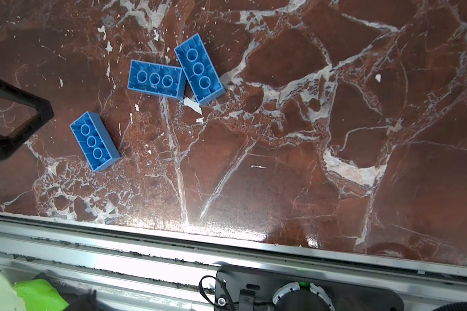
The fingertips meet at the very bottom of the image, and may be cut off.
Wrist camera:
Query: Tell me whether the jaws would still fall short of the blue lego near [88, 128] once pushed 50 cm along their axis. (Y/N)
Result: N
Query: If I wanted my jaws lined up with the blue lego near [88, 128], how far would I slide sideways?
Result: left: 15.5 cm
